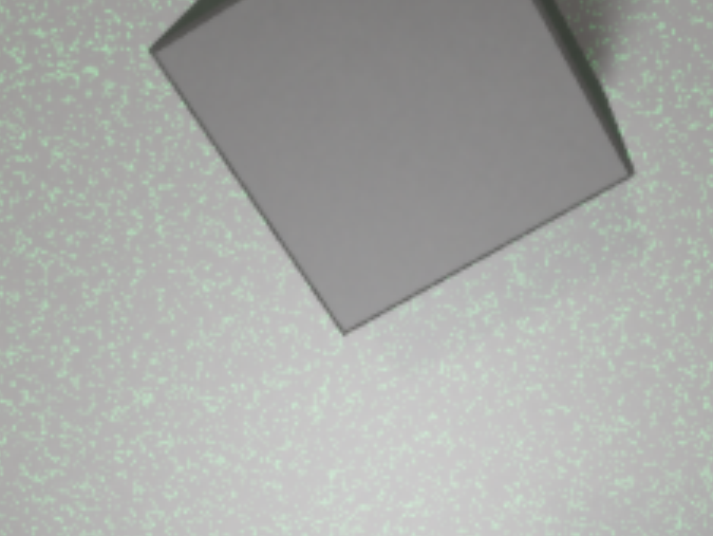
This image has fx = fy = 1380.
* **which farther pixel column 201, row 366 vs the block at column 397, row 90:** Pixel column 201, row 366.
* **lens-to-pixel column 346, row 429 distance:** 11.6 in.
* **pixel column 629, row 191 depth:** 10.7 in.
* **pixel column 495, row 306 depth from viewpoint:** 11.1 in.
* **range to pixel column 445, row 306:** 11.1 in.
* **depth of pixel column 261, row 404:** 11.6 in.
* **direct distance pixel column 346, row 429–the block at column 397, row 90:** 4.1 in.
